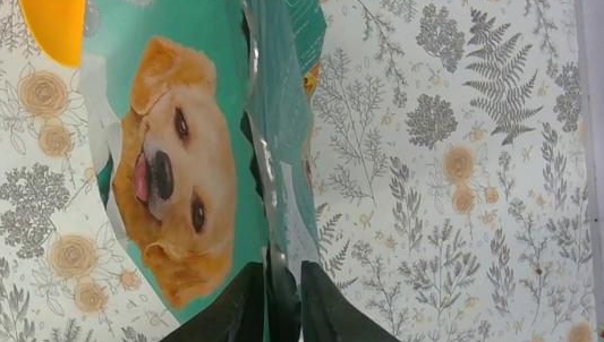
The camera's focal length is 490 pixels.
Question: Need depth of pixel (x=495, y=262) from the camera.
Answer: 22.8 in from the camera.

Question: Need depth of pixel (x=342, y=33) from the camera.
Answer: 20.2 in from the camera.

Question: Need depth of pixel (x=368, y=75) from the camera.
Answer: 20.6 in from the camera.

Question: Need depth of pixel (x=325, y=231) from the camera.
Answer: 20.1 in from the camera.

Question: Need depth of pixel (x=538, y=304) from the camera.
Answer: 23.7 in from the camera.

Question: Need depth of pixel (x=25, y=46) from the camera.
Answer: 16.7 in from the camera.

